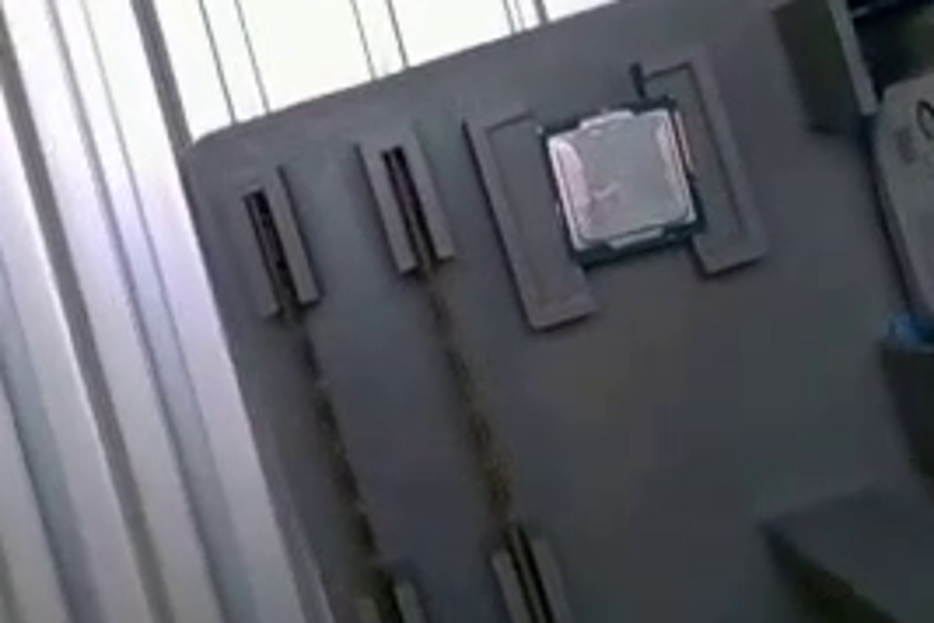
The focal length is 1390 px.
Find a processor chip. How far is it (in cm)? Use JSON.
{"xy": [624, 197], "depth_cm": 35.3}
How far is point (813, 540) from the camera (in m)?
0.343
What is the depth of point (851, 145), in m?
0.364
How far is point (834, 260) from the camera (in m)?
0.365
